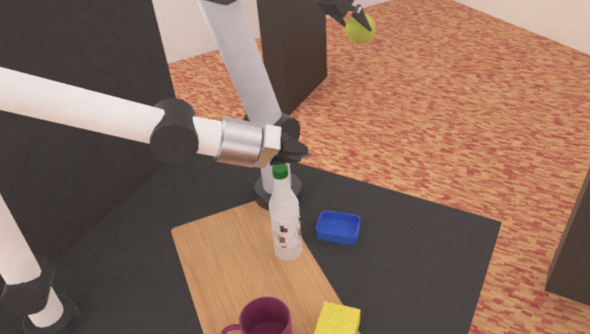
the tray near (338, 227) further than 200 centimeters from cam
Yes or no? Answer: no
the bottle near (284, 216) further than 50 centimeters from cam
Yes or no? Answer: yes
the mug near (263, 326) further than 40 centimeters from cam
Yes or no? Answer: yes
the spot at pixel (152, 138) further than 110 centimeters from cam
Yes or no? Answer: no
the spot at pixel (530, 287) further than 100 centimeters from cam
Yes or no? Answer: yes
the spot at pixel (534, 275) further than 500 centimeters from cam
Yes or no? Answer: no
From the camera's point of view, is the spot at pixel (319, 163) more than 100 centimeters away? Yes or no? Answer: yes
